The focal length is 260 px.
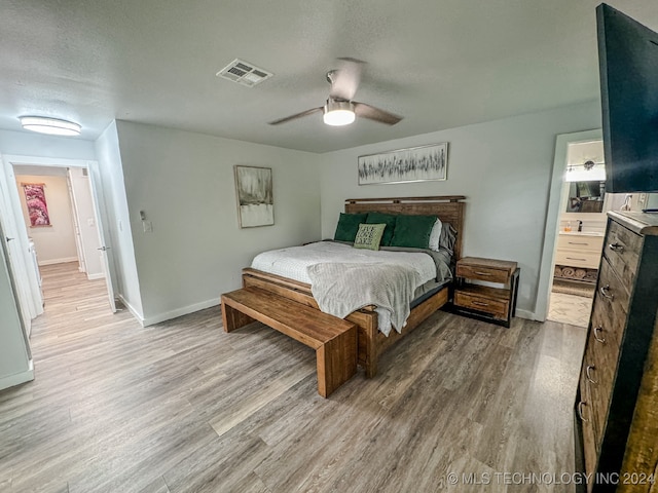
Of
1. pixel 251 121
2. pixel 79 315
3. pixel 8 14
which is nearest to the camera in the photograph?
pixel 8 14

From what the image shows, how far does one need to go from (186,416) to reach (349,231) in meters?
3.12

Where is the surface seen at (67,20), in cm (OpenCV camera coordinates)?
(-130, -113, 127)

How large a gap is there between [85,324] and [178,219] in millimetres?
1763

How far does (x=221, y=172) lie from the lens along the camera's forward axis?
365 centimetres

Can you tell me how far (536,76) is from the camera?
1.98 metres

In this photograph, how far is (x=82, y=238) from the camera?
5262mm

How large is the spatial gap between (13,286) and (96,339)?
0.96m

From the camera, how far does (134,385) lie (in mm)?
2129

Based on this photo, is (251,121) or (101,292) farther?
(101,292)

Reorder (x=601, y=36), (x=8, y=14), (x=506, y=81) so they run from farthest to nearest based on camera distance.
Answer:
1. (x=506, y=81)
2. (x=8, y=14)
3. (x=601, y=36)

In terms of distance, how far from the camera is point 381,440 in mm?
1590

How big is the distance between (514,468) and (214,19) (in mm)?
2871

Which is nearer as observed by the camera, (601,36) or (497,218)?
(601,36)

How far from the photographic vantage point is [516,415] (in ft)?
5.71

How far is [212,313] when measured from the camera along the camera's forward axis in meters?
3.50

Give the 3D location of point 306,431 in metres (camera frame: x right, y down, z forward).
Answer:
(-0.14, 1.21, 1.66)

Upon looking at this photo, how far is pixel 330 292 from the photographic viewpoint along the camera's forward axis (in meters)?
2.36

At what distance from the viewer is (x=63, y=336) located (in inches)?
116

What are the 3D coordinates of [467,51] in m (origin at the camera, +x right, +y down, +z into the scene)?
(0.88, -1.25, 1.63)

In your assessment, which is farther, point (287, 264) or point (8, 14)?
point (287, 264)

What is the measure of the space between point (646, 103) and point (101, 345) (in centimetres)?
436

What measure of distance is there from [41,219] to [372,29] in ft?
28.7
